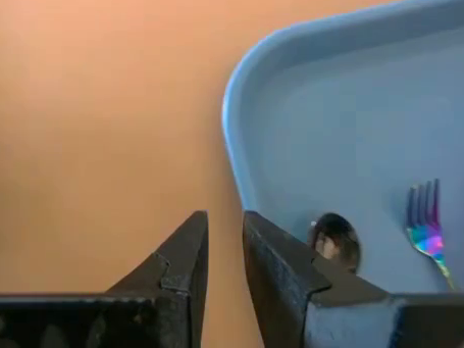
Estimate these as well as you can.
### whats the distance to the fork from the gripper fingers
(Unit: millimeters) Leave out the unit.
192

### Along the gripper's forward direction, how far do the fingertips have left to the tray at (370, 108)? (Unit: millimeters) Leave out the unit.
142

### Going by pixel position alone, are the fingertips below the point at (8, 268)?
no

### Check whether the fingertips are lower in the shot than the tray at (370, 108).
yes

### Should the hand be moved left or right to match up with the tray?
right

